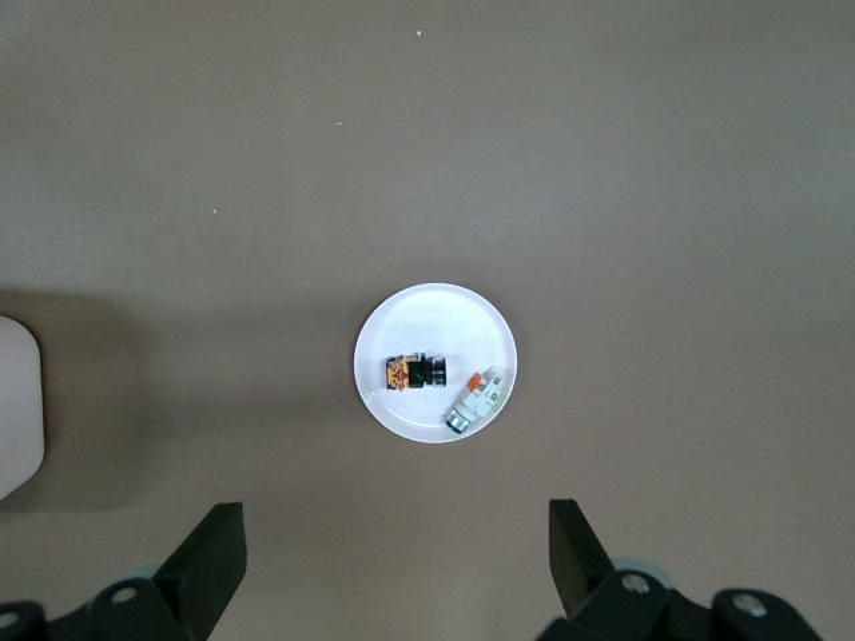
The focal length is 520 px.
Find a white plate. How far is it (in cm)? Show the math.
Position in the image: (437, 319)
Edge pixels: (354, 363), (516, 363)
Size in pixels = 516 − 354 = 162 px
Physical size ≈ 18.5 cm
Distance from the camera = focal length × physical size ÷ size in pixels = 520 × 18.5 ÷ 162 = 59.4 cm
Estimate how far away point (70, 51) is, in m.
0.539
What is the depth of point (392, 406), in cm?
60.1
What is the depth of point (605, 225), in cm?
59.1
